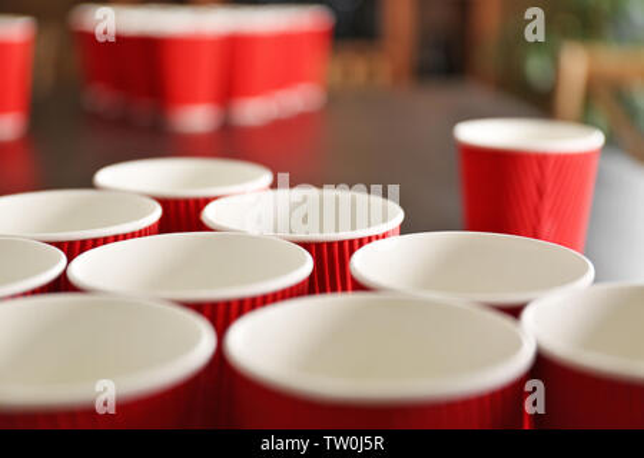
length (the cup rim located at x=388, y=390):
3 inches
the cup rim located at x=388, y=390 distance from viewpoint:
13 inches
